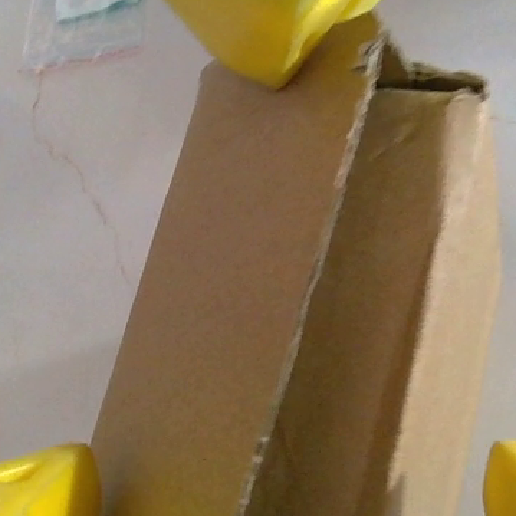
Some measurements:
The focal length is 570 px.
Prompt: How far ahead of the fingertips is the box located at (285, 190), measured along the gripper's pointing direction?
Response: 21 mm more.

